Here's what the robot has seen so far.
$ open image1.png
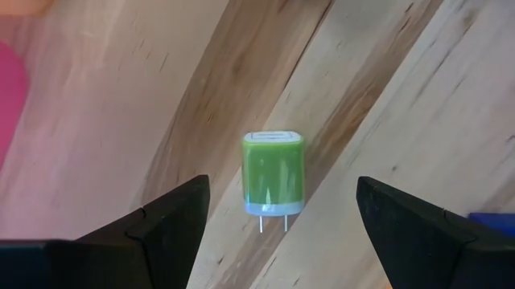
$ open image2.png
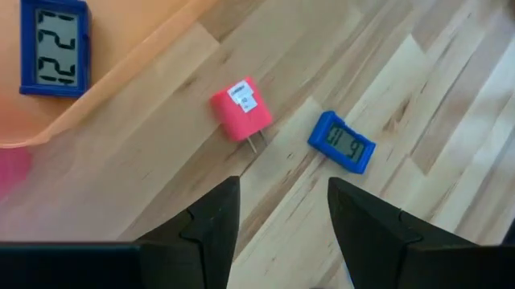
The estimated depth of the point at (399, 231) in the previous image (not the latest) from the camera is 79 millimeters.
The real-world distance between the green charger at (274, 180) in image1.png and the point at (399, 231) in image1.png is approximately 52 millimeters.
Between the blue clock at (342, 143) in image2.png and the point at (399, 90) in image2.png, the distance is 104 millimeters.
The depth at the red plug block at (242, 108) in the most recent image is 188 millimeters.
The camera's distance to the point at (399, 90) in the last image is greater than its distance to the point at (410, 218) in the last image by 217 millimeters.
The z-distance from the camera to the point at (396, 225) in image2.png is 65 millimeters.
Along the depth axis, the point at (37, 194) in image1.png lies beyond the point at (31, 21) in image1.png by 24 millimeters.
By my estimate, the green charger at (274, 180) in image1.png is 115 millimeters from the camera.
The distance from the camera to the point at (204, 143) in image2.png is 213 millimeters.
